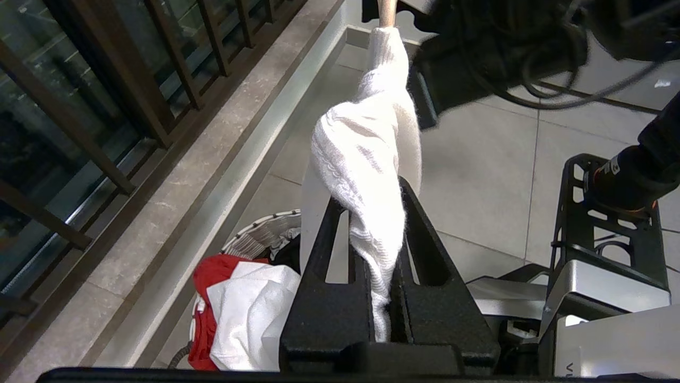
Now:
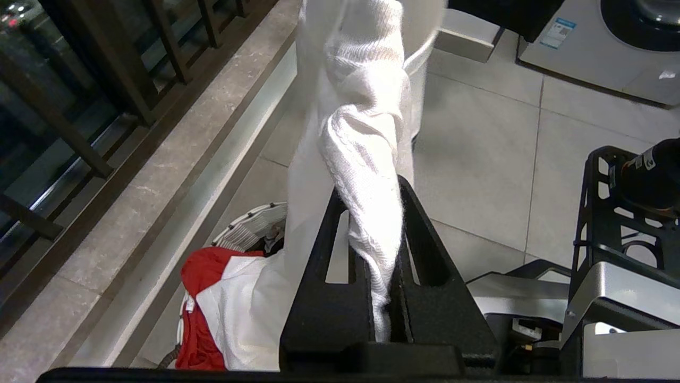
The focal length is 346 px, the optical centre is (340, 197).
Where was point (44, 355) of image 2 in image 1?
[75, 352]
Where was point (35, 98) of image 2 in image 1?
[72, 127]
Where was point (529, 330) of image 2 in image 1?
[523, 332]
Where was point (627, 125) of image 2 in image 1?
[626, 133]
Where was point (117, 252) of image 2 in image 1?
[138, 261]
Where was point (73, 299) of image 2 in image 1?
[99, 303]
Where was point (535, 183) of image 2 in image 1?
[534, 192]
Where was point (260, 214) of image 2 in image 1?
[264, 224]
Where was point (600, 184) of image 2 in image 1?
[575, 189]
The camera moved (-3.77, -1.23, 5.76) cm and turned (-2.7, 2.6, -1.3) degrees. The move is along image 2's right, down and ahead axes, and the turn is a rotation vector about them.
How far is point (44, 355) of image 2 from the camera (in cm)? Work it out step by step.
In image 1: (75, 352)
Lens distortion: small
Corrected for the turn = (75, 352) rotated by (2.7, -2.6, 1.3) degrees = (51, 332)
Shift in y = 332 − 355 = -23 px
Pixels from centre = 332 − 197 = 135 px
Depth = (focal length × move down − pixels from centre × move ahead) ÷ shift = (346 × (-1.23) − 135 × 5.76) ÷ (-23) = (-425.58 − 777.6) ÷ (-23) = -1203.18 ÷ (-23) = 52.3 cm
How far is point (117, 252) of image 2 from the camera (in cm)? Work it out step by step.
In image 1: (138, 261)
Lens distortion: small
Corrected for the turn = (138, 261) rotated by (2.7, -2.6, 1.3) degrees = (117, 241)
Shift in y = 241 − 252 = -11 px
Pixels from centre = 241 − 197 = 44 px
Depth = (focal length × move down − pixels from centre × move ahead) ÷ shift = (346 × (-1.23) − 44 × 5.76) ÷ (-11) = (-425.58 − 253.44) ÷ (-11) = -679.02 ÷ (-11) = 61.7 cm
